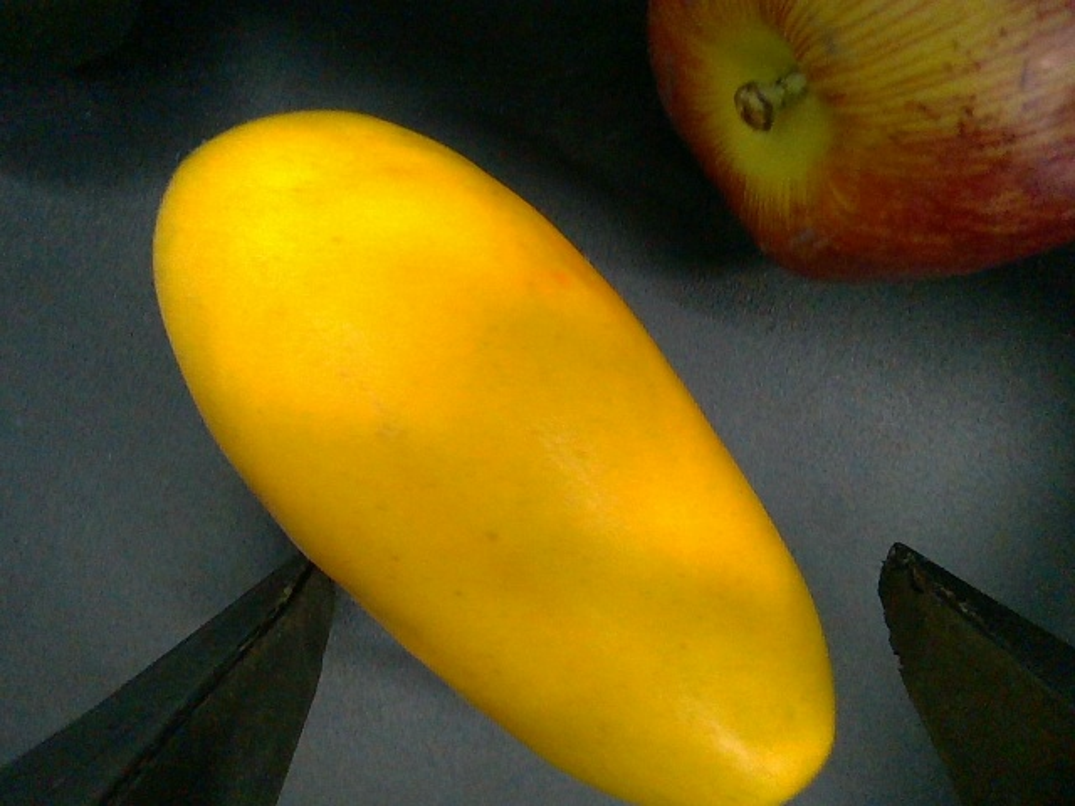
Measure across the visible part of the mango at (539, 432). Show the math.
True size ≈ 5.2 cm
Edge pixels: (357, 599), (647, 334)
Apparent size = sqrt((647 - 357)^2 + (599 - 334)^2) = 393 px
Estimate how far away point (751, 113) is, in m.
0.087
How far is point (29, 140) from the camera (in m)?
0.121
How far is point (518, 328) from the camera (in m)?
0.078
